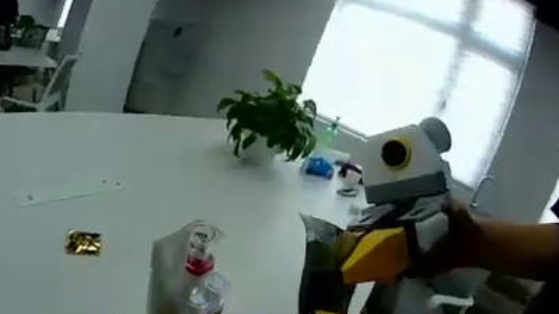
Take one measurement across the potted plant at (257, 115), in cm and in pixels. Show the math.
True size ≈ 35.3 cm
Opposite edges: (226, 115), (314, 115)
Size in the image = 314 − 226 = 88 px
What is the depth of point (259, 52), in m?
2.73
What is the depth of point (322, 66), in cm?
256.5
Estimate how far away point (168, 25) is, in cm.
316.4
